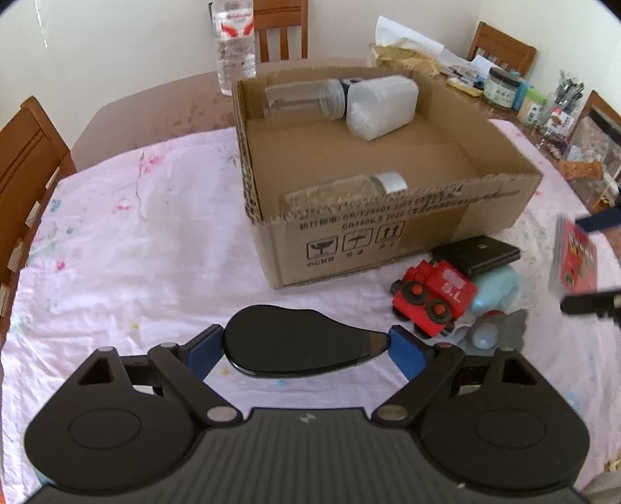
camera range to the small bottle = 7.8 in
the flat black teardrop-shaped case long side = 3.1 in
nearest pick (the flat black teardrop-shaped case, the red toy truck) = The flat black teardrop-shaped case
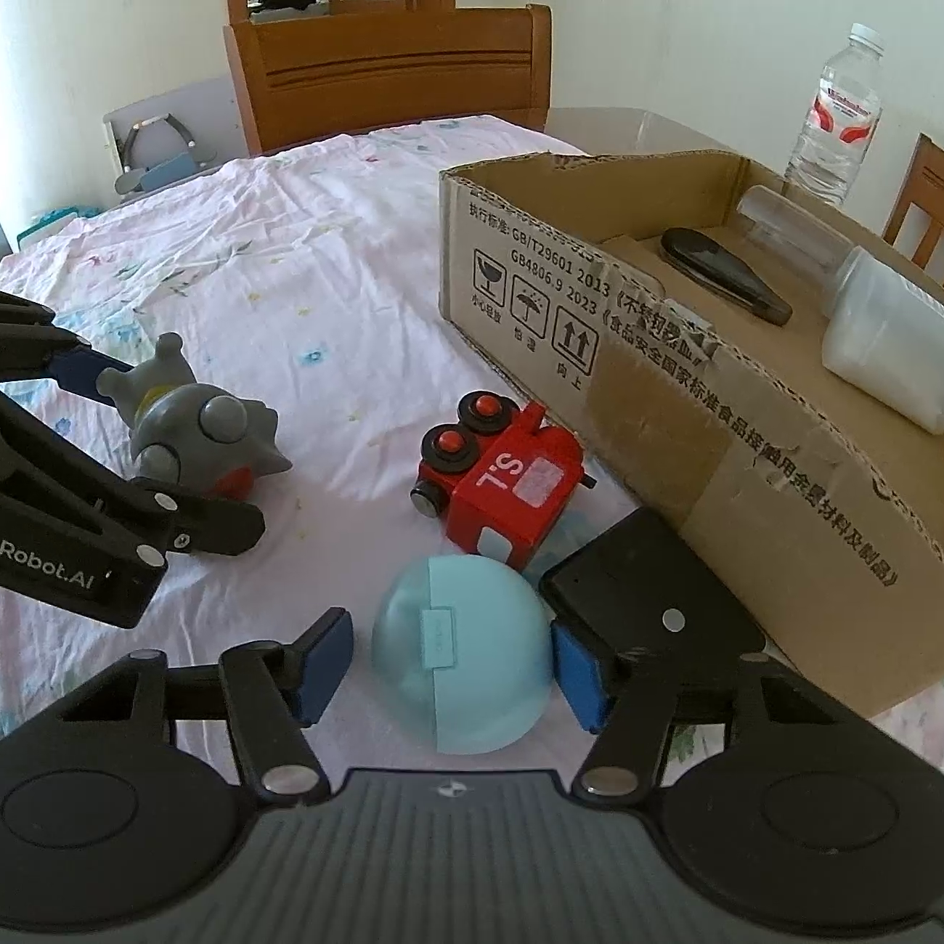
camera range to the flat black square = 6.3 in
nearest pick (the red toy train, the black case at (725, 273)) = The red toy train
